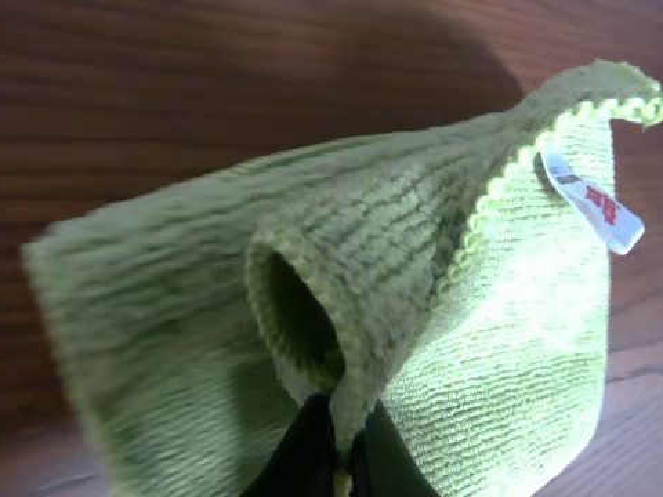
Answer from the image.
In camera coordinates, the surface at (60, 217) has a depth of 99mm.
In this image, the depth of the surface at (456, 169) is roughly 97mm.
Measured from the camera, the surface at (330, 264) is 79mm away.
The Euclidean distance from the surface at (272, 243) to the surface at (456, 169) measures 44mm.
The estimated distance from the surface at (399, 120) to the surface at (330, 264) is 86mm.
